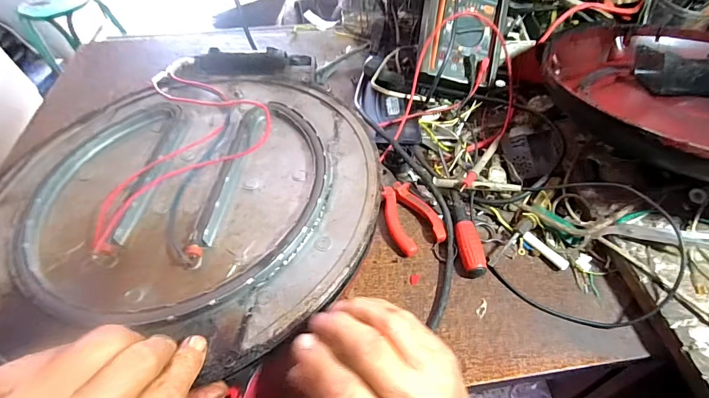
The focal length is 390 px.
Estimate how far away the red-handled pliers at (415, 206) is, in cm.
42.7
